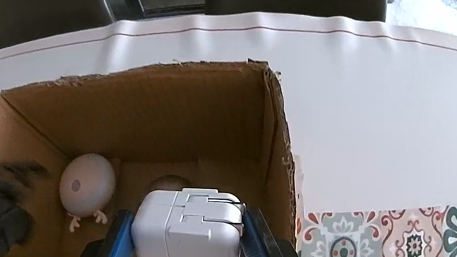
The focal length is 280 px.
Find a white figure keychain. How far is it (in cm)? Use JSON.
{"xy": [89, 178], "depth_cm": 27.4}
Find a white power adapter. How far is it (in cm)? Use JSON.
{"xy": [186, 234], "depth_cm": 9.5}
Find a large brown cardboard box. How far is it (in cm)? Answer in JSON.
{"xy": [209, 124], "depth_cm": 23.0}
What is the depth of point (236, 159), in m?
0.28
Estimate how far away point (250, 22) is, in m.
0.39
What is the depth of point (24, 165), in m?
0.24
